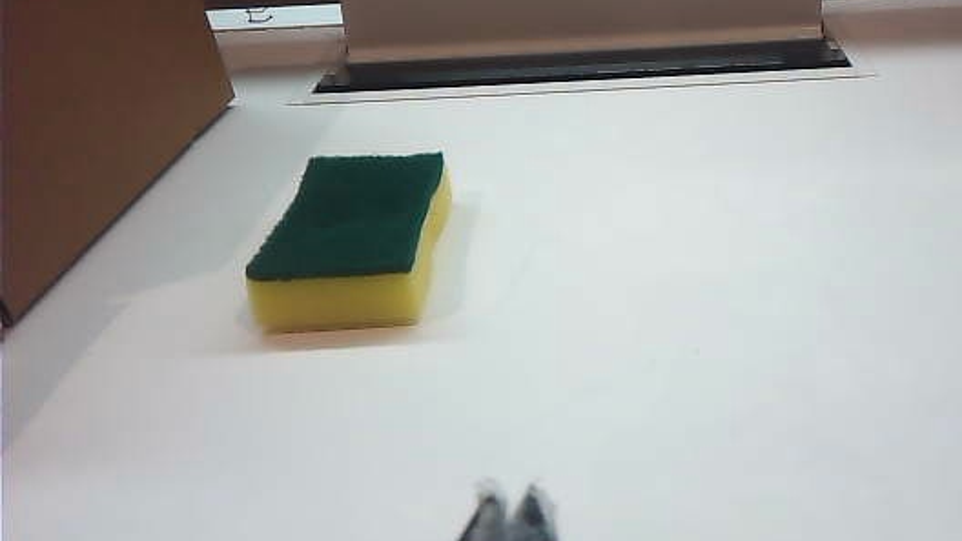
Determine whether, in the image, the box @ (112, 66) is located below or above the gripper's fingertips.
above
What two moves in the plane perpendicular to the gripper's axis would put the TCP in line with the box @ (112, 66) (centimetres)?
25.2cm to the left / 9.6cm down
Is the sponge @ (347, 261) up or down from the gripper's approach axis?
down
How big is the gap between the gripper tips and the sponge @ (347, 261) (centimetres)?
26.8cm
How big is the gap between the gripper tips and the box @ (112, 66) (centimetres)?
43.3cm
